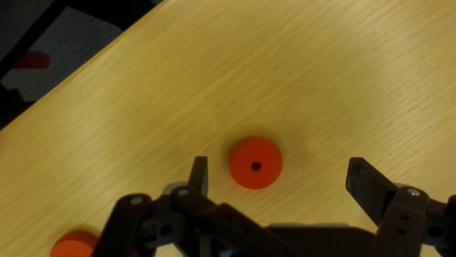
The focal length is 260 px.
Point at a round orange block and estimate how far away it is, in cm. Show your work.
Location: (255, 155)
Opposite edges: (228, 163), (282, 163)
Size in the image = 282 − 228 = 54 px
Actual size ≈ 3.7 cm
Distance = focal length × actual size ÷ size in the image = 260 × 3.7 ÷ 54 = 17.8 cm
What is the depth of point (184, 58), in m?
0.171
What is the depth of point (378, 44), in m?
0.171
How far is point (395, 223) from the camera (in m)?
0.088
